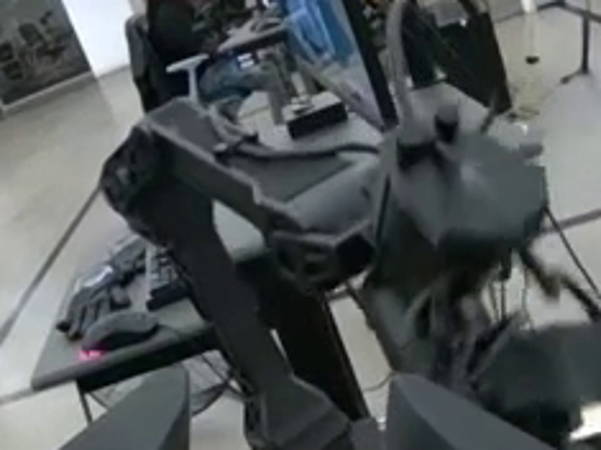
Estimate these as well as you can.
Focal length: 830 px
(1) Between the spot at (267,349) and the spot at (1,223), how much farther out is the latter?
Solution: Approximately 16 feet.
(2) Say the depth of the spot at (37,24).
Solution: Approximately 20 feet.
(3) depth of the spot at (356,49)
Solution: Approximately 3 feet.
(4) What distance is the spot at (16,407) from the camera at?
Solution: Approximately 11 feet.
(5) Need depth of the spot at (3,203) from the camera.
Solution: Approximately 19 feet.
